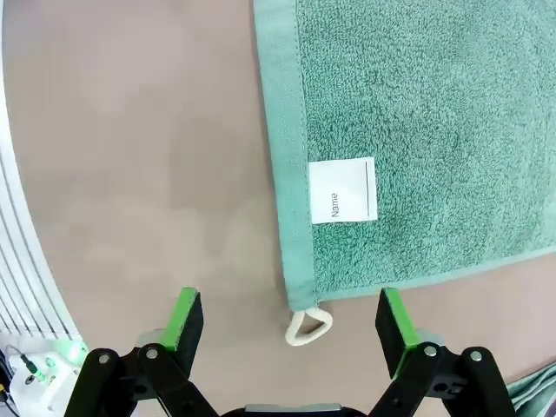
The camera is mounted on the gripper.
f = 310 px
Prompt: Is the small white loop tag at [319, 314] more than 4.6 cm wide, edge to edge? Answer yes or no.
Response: No.

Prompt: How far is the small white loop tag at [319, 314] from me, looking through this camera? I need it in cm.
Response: 17.8 cm.

